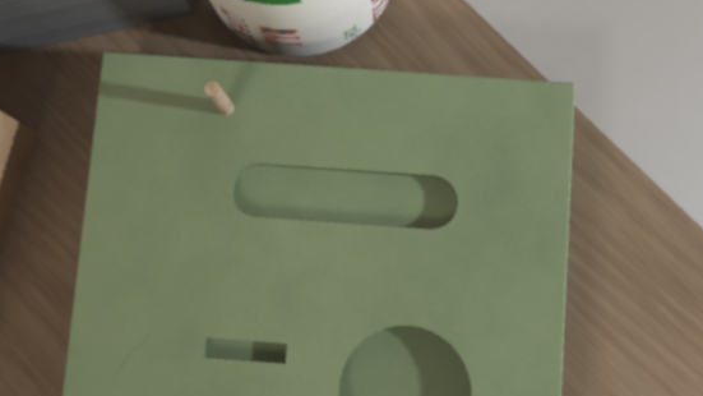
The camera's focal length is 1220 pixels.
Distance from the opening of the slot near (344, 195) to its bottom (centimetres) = 0.5
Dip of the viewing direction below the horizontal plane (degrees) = 82
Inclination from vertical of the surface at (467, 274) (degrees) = 90
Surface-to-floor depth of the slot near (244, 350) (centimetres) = 0.5
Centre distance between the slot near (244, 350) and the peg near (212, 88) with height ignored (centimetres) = 7.3
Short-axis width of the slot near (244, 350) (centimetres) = 0.6
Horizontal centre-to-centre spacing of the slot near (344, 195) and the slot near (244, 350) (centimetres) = 5.4
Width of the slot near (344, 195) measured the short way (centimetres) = 1.6
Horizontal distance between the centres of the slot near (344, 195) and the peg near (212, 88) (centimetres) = 4.5
